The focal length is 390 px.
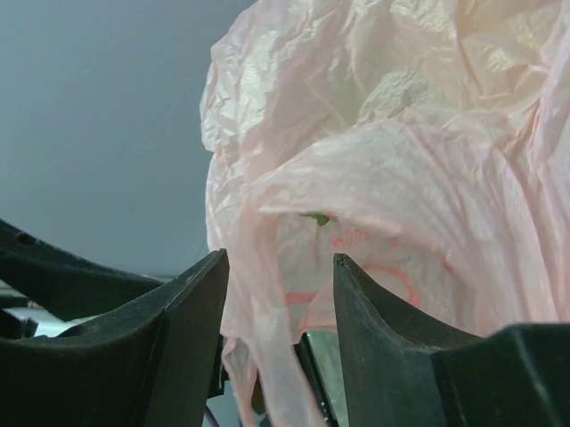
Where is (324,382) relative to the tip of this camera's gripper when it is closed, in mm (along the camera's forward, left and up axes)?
(227, -41, -148)

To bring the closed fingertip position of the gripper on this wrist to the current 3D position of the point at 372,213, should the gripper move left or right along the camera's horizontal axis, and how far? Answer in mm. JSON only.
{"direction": "right", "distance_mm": 50}

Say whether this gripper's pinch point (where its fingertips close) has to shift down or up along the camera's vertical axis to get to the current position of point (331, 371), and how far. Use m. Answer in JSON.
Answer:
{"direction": "down", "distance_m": 0.133}

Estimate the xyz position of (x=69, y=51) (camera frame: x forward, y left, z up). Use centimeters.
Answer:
(45.0, 25.1, 18.9)

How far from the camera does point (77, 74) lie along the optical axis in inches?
18.48

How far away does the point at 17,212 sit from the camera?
0.577 metres

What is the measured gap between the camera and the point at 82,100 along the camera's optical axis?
0.493m

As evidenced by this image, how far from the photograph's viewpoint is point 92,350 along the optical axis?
0.170 ft

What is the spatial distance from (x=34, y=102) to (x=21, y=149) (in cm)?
7.5

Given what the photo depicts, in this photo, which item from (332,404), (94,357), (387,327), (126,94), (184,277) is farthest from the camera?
(126,94)

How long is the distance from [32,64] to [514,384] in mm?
556

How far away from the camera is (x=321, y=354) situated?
15.18 inches

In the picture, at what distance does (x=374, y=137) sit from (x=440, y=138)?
3.9 cm

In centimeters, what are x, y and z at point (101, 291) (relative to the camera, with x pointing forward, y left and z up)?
(22.7, 10.7, -4.5)

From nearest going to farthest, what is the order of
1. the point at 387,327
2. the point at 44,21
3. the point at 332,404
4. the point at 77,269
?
the point at 387,327 < the point at 77,269 < the point at 332,404 < the point at 44,21

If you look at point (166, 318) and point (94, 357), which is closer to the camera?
point (94, 357)

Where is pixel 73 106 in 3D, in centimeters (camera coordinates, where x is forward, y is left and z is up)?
(49.5, 27.0, 13.7)

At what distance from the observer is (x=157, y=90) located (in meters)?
0.508

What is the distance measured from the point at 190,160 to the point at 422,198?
0.449 metres

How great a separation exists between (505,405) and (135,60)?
52.9 cm

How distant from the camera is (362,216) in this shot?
0.685ft

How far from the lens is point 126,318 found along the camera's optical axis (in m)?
0.083

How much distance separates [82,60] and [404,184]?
0.428 m

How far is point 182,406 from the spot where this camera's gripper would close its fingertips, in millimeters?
68

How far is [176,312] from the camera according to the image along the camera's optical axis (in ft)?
0.287

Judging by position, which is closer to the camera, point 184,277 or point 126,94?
point 184,277
